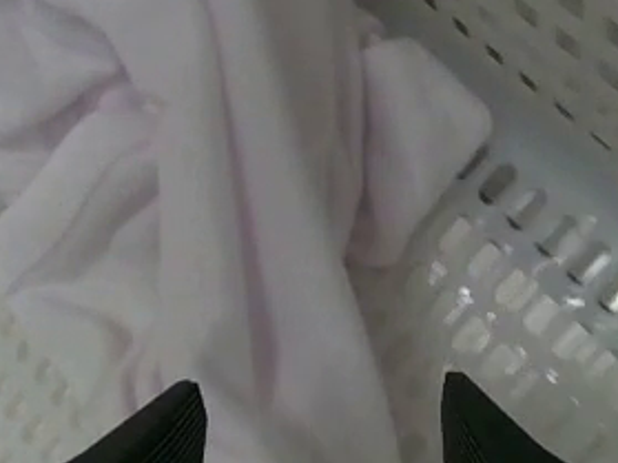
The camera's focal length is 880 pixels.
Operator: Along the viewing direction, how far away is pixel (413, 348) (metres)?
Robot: roughly 0.213 m
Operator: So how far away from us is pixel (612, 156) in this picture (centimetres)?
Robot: roughly 17.9 cm
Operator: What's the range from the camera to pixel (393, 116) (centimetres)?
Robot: roughly 21.3 cm
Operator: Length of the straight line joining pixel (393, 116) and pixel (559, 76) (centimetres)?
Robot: roughly 5.0 cm
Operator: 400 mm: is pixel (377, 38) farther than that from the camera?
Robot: no
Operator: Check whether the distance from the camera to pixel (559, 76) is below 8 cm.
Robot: no
